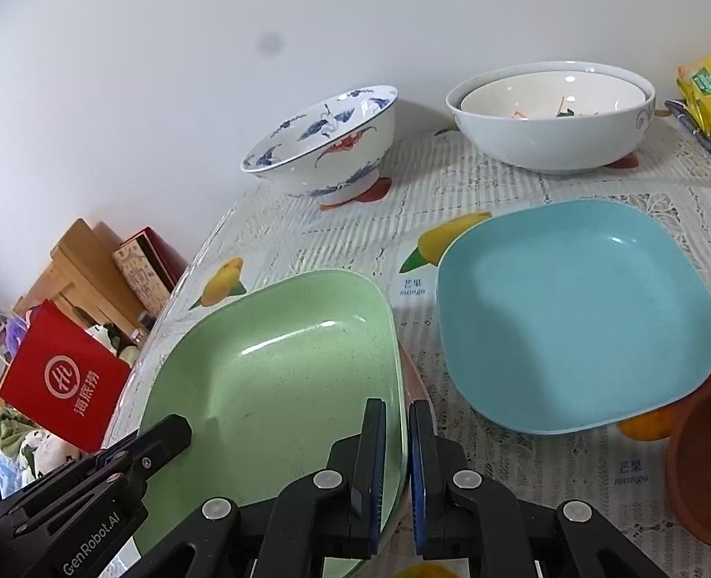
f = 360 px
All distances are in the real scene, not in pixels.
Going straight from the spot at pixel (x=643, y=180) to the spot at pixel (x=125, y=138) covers 75.1 cm.
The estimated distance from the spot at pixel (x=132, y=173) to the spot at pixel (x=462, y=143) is 60.1 cm.
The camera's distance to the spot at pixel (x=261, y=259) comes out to 35.4 cm.
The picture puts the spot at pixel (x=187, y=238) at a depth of 66.8 cm.
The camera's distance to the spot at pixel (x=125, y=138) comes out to 51.8 cm.
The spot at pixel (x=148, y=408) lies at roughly 15.8 cm from the camera.
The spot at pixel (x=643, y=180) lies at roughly 20.5 cm from the camera.
